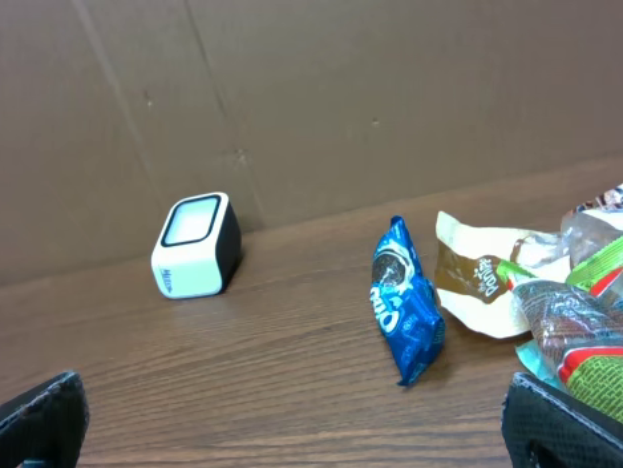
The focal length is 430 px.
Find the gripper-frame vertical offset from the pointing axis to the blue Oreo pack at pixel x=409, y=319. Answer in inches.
down: 4.7
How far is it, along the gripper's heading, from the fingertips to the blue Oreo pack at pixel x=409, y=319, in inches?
7.8
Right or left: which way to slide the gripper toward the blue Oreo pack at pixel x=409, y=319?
right
